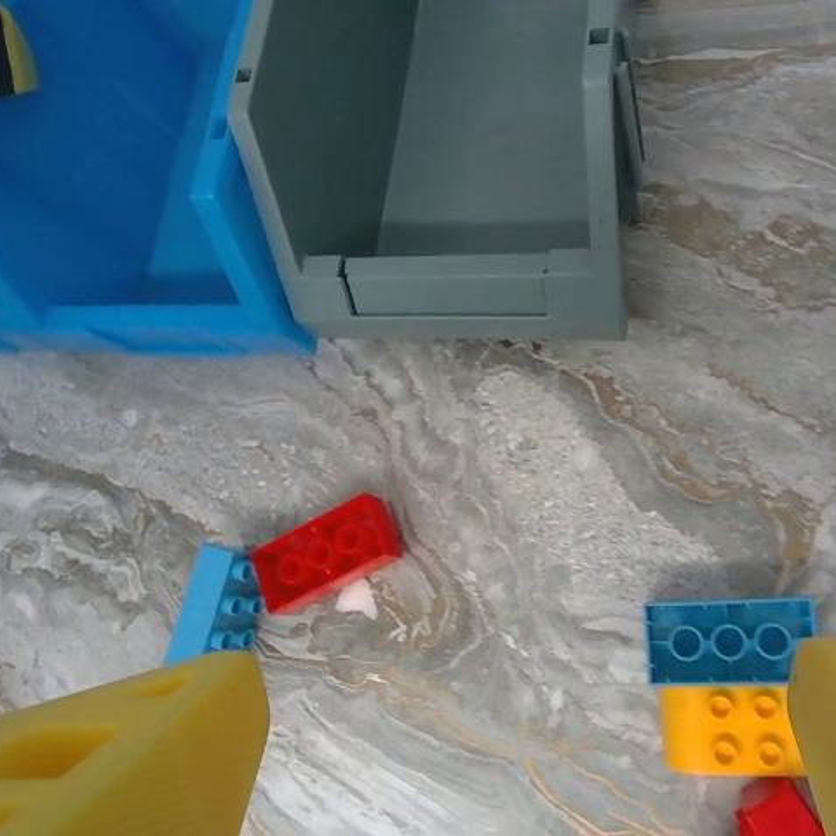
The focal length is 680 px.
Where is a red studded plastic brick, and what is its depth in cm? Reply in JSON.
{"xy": [345, 544], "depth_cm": 31.1}
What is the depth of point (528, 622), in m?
0.301
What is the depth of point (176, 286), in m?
0.391
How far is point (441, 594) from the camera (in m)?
0.314
